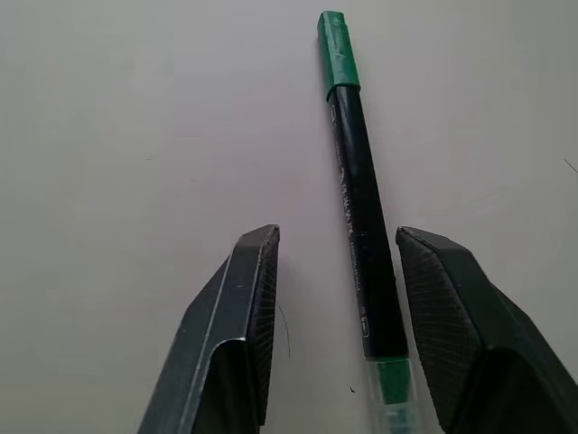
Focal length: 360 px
Which is nearer to the camera, would you say: the marker located at x=361, y=235 or the spot at x=233, y=262?

the spot at x=233, y=262

How much distance lies between the spot at x=211, y=155 and the marker located at x=361, y=235, point to point? (Unit: mm)

roughly 55 millimeters

How far back from the lens is the spot at x=211, y=155? (Unit: mm)

roughly 119 millimeters

